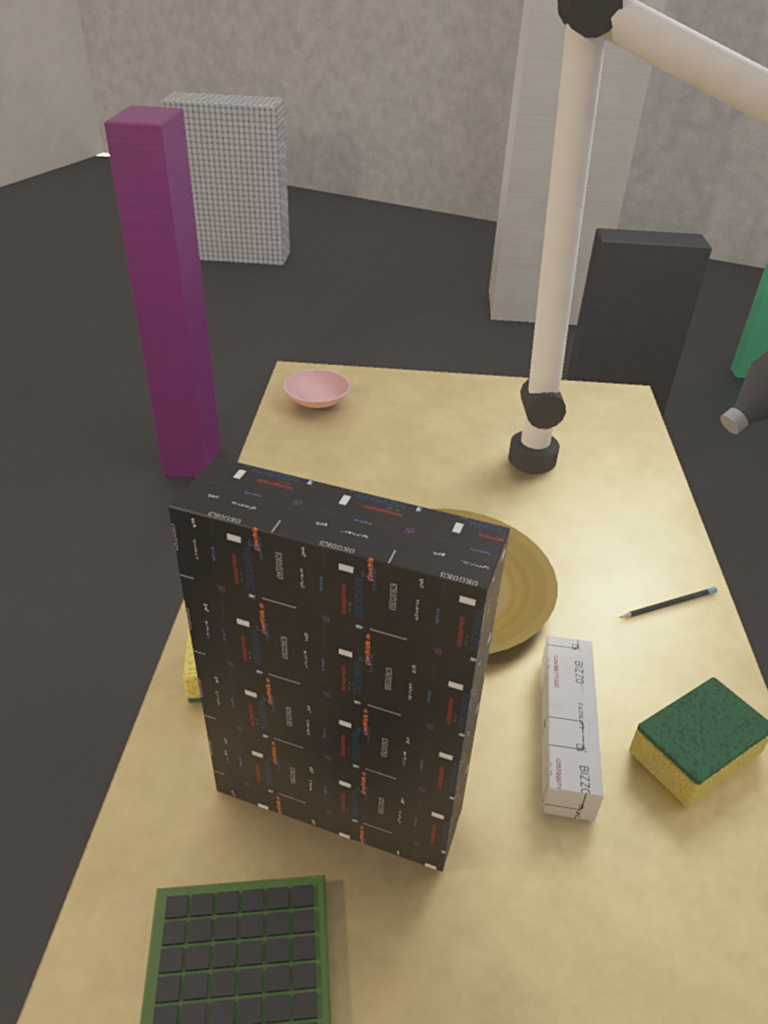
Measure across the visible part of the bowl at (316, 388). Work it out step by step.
Real size ≈ 10.0 cm
Endpoints: (284, 388), (349, 388)
Apparent size = 349 - 284 = 65 px
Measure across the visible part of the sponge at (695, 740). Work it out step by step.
Real size ≈ 11.4 cm
Endpoints: (652, 773), (747, 703)
Apparent size = √((747 - 652)² + (773 - 703)²) = 118 px
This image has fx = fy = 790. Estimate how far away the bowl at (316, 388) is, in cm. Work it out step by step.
Distance from the camera = focal length × real size / apparent size = 790 × 10.0 / 65 = 121.5 cm
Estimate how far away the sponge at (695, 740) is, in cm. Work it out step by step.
Distance from the camera = focal length × real size / apparent size = 790 × 11.4 / 118 = 76.3 cm
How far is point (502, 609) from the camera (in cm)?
87.2
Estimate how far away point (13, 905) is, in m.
1.333
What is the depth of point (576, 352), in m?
2.117
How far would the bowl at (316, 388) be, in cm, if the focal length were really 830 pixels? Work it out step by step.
Distance from the camera = focal length × real size / apparent size = 830 × 10.0 / 65 = 127.7 cm
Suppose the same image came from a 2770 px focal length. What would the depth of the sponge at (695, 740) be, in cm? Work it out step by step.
Distance from the camera = focal length × real size / apparent size = 2770 × 11.4 / 118 = 267.6 cm
